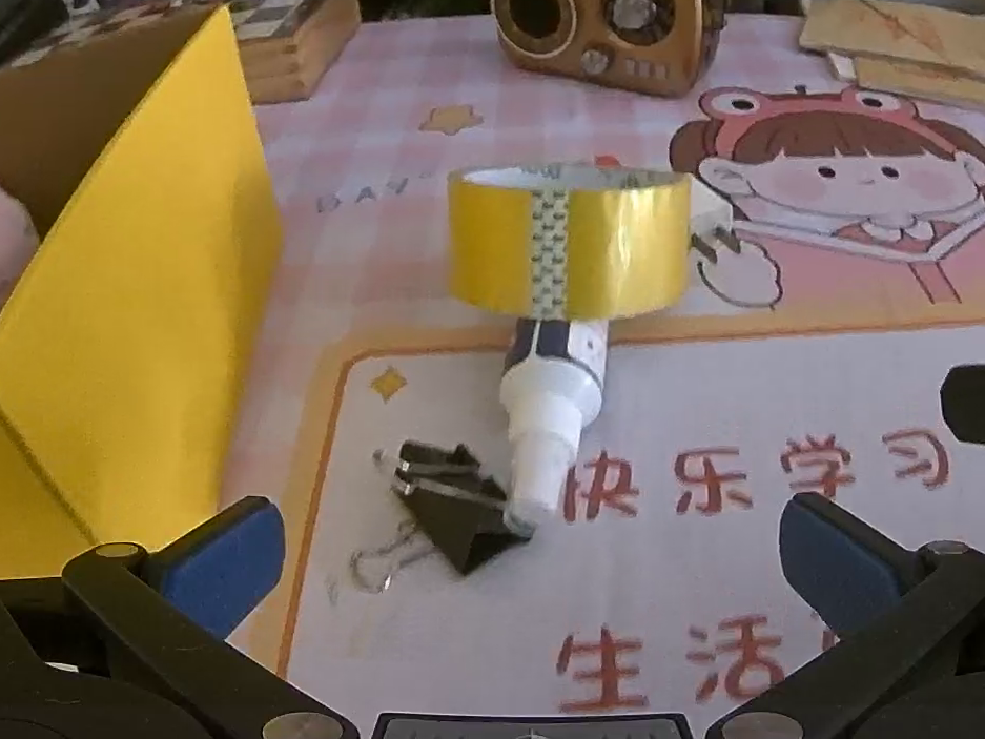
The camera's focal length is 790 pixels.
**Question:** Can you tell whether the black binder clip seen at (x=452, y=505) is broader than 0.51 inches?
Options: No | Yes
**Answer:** Yes

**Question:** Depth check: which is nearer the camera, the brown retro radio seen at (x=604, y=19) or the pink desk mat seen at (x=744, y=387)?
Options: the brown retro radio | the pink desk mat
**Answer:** the pink desk mat

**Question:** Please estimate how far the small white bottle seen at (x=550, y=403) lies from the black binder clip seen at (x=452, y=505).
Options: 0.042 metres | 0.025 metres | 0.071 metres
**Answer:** 0.042 metres

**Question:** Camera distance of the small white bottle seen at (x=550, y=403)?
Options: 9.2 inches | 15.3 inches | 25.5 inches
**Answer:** 9.2 inches

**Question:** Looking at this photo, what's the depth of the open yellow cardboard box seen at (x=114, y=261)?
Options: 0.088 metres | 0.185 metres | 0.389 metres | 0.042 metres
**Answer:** 0.185 metres

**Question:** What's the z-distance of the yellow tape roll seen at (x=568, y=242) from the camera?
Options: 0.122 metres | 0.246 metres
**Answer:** 0.246 metres

